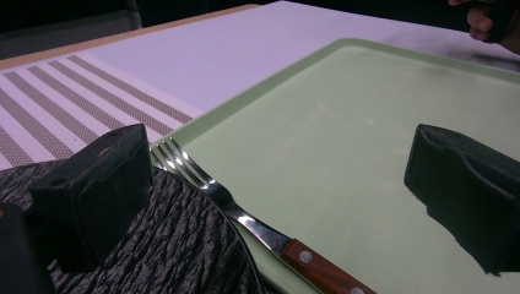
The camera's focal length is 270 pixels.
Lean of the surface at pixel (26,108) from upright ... 89°
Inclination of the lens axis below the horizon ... 38°
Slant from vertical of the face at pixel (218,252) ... 80°
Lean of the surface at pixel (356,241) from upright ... 89°
